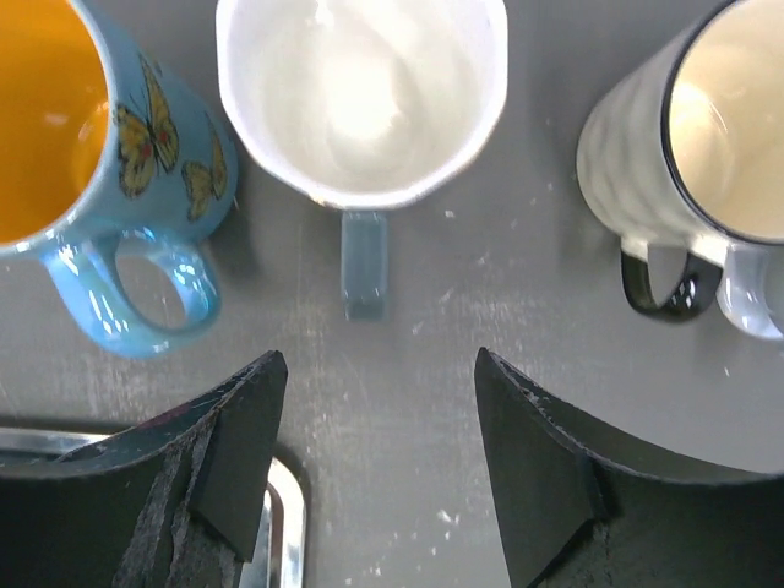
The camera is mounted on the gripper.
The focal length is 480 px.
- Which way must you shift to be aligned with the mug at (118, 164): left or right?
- left
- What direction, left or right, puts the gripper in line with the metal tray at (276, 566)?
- left
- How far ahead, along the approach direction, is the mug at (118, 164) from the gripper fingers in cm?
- ~3.5 cm
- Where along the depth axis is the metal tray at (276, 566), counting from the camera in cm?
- ~25.7 cm
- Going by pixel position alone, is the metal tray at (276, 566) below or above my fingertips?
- below
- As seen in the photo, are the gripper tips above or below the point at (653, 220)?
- below
